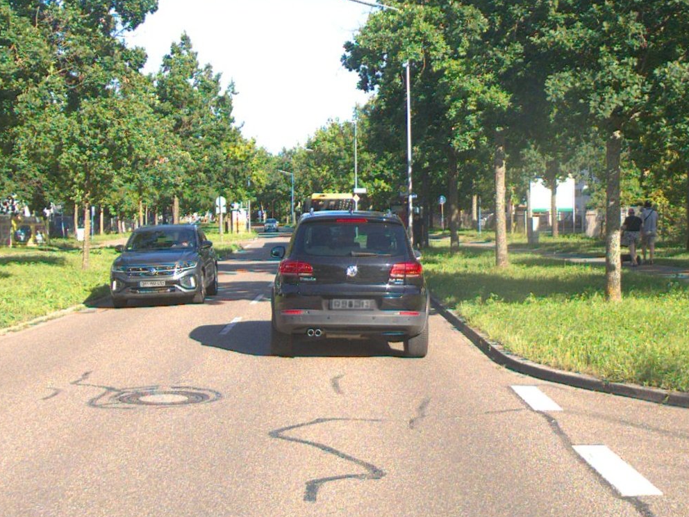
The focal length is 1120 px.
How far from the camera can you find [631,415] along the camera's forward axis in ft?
30.3

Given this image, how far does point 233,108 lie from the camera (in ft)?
199

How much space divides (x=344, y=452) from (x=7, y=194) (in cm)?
5751

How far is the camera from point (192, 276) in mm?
22259

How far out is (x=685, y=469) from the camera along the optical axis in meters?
7.12

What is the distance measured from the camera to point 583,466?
725 cm

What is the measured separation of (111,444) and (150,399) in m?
2.04

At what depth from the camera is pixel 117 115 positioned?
3532cm

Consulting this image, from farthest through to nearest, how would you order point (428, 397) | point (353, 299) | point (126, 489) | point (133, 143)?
point (133, 143) > point (353, 299) > point (428, 397) > point (126, 489)

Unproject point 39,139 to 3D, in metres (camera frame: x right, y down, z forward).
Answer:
(-9.17, -3.42, 33.95)

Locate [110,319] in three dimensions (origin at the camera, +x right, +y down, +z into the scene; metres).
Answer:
(-4.07, 1.00, 19.60)

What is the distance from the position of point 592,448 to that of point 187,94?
51.1 meters

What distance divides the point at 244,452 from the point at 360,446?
0.82m

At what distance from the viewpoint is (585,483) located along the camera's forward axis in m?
6.73

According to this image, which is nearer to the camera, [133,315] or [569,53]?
[569,53]

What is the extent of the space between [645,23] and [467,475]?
35.7 feet

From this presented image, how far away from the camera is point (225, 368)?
39.3 feet

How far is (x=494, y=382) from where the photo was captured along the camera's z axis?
11111mm

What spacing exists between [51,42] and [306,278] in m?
15.1

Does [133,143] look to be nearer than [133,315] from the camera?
No

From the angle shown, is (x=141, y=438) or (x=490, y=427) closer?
(x=141, y=438)

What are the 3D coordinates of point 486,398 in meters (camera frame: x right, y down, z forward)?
(1.27, 1.19, 10.09)

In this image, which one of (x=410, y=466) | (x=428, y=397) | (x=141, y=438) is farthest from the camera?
(x=428, y=397)
